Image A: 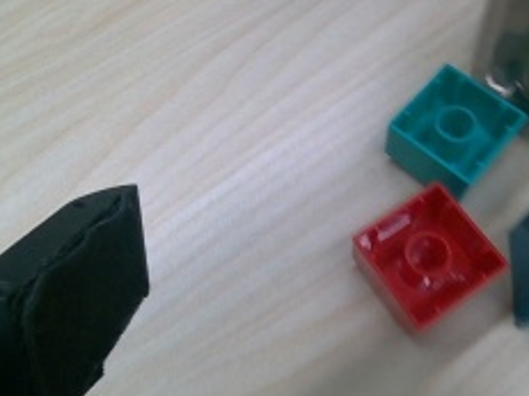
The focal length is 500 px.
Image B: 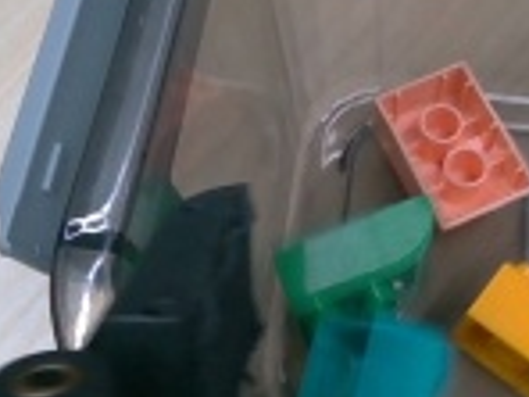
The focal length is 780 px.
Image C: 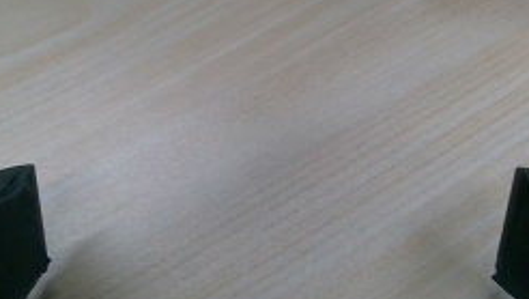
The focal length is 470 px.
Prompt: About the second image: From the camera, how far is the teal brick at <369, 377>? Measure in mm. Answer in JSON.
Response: {"result_mm": 208}

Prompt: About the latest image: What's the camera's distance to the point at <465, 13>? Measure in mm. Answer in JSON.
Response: {"result_mm": 137}

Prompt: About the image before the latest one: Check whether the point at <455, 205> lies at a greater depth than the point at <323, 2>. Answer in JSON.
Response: {"result": false}

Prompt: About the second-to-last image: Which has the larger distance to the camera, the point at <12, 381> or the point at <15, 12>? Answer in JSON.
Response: {"result": "point at <15, 12>"}

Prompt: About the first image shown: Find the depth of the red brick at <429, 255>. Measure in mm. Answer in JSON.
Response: {"result_mm": 142}

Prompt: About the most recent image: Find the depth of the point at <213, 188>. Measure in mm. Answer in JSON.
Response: {"result_mm": 109}

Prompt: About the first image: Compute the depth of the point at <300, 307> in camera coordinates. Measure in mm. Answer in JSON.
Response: {"result_mm": 160}

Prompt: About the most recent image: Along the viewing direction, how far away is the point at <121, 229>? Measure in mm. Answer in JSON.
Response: {"result_mm": 103}

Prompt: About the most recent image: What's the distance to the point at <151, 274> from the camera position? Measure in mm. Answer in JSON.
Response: {"result_mm": 99}

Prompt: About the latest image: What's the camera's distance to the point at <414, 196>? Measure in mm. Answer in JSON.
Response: {"result_mm": 111}

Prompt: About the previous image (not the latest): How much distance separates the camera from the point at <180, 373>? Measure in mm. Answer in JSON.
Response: {"result_mm": 77}

